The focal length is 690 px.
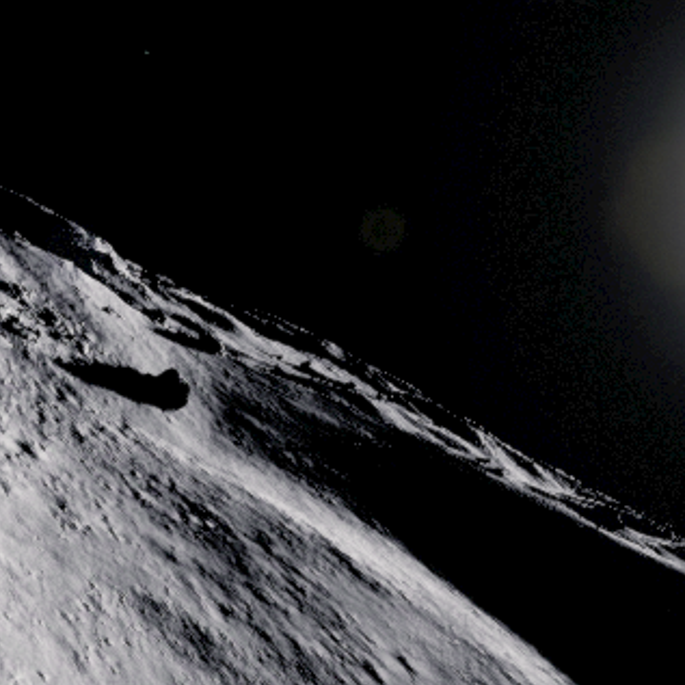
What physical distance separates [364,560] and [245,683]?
68.6 feet

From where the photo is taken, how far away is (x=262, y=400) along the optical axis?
71658mm

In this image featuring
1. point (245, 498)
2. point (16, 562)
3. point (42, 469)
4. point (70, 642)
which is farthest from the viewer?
point (245, 498)

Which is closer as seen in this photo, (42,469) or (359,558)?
(42,469)

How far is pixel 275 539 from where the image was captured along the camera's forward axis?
3740 cm

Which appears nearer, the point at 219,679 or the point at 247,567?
the point at 219,679

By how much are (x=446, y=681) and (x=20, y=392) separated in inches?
974

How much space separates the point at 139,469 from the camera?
1429 inches

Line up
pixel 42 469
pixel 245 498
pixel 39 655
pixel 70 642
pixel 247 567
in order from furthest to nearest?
pixel 245 498 → pixel 247 567 → pixel 42 469 → pixel 70 642 → pixel 39 655

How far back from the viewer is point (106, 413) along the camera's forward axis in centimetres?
4368

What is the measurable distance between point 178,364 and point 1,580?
47064 millimetres

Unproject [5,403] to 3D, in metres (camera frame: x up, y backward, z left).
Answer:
(-3.02, -33.54, 17.04)

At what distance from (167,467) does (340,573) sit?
427 inches

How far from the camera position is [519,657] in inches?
1676

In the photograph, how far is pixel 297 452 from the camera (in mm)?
63235

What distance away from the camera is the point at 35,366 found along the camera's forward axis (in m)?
42.0

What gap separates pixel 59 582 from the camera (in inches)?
845

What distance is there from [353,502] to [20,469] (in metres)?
35.2

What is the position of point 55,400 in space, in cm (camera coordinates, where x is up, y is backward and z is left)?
(-338, -3965, 1706)

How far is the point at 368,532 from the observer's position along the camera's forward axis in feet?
174

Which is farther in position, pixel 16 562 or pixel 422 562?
pixel 422 562

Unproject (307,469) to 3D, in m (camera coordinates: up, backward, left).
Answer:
(-10.39, -60.64, 3.40)

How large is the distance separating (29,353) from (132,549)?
21.0 m
